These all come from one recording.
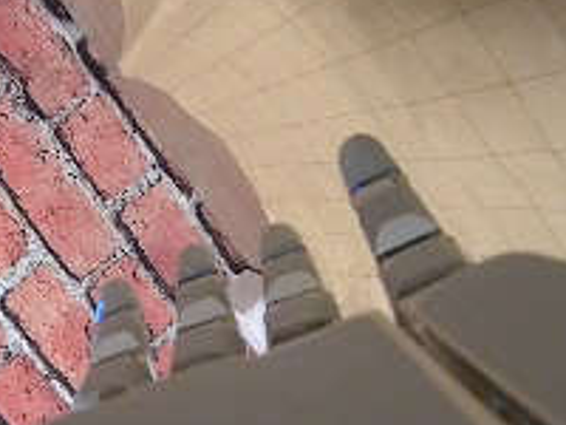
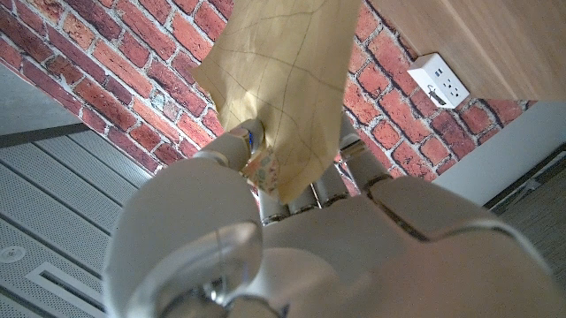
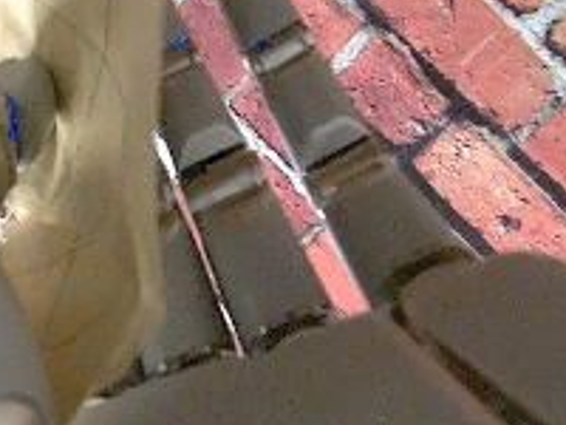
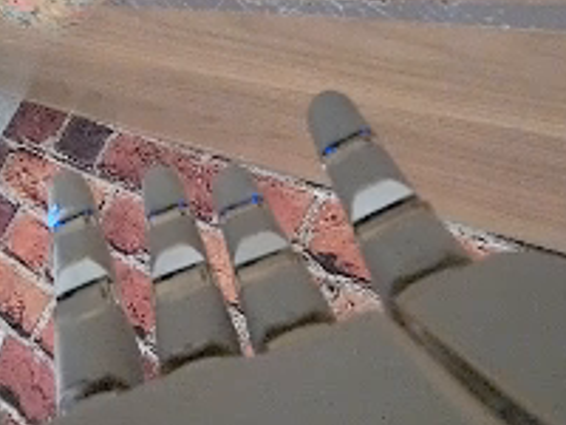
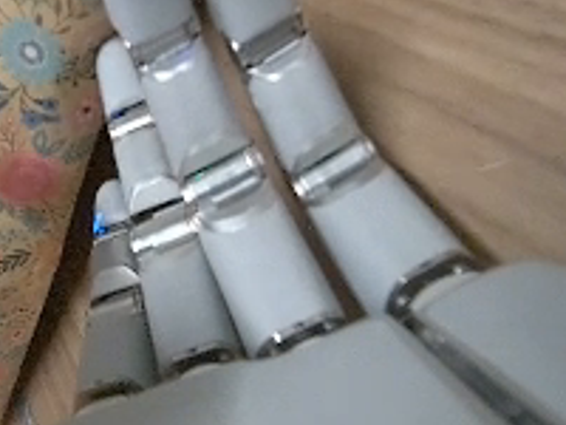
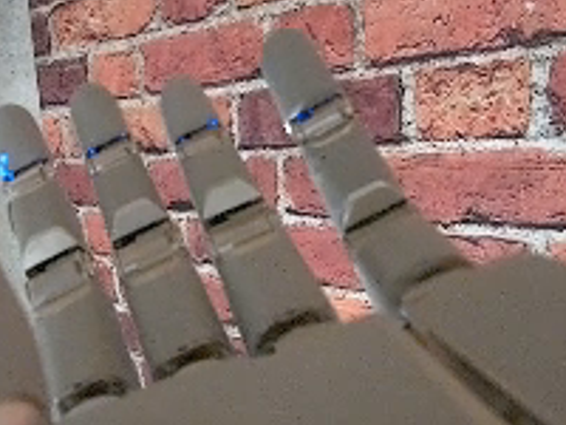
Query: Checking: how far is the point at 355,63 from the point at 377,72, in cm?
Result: 2.3
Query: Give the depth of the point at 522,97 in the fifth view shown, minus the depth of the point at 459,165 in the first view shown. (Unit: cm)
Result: -13.3
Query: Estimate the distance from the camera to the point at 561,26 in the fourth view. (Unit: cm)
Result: 31.3
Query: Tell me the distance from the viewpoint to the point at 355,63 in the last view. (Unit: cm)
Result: 63.3
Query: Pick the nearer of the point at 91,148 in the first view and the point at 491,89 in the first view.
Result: point at 491,89 in the first view
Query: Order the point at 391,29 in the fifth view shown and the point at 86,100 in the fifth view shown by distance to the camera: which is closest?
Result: point at 391,29 in the fifth view shown
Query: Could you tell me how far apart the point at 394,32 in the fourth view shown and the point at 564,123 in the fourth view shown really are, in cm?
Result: 9.8
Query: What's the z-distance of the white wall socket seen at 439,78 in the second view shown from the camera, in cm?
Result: 49.4
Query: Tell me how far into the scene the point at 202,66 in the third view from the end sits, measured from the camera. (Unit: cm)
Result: 49.9
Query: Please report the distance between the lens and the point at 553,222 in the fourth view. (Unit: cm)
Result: 49.5
